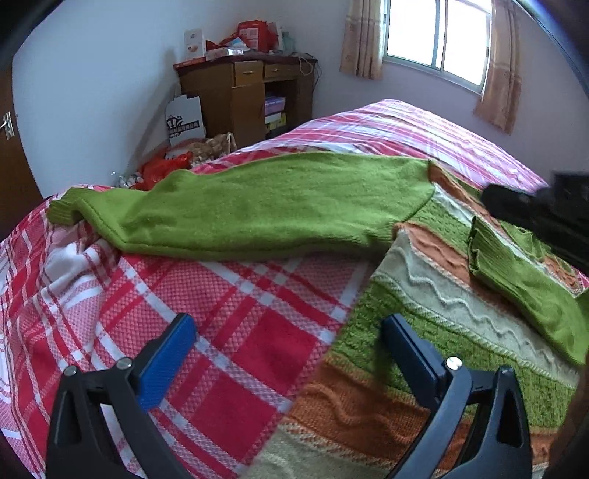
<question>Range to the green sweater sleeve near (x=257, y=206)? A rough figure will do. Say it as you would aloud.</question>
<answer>one hundred sixty-five millimetres</answer>
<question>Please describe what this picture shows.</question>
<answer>A striped knitted sweater lies spread out on a bed with a plaid cover, in a room with a desk and a curtained window, as seen from behind a gripper.</answer>
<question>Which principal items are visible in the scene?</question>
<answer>Sweater, bed, desk, window, curtains, paper bag, gripper fingers.</answer>
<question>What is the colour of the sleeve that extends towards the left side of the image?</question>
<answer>The sleeve is green.</answer>
